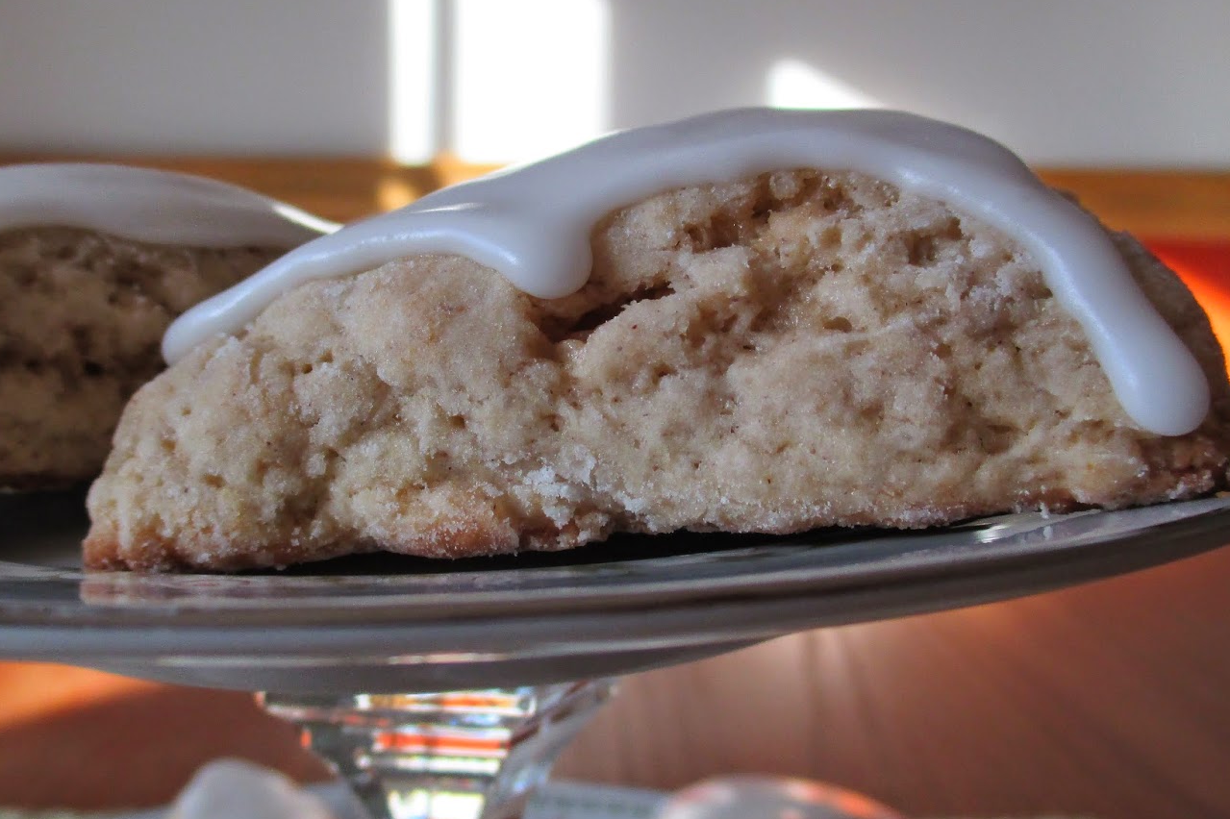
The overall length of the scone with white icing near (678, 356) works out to 9.5 cm.
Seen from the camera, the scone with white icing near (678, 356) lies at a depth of 13.8 cm.
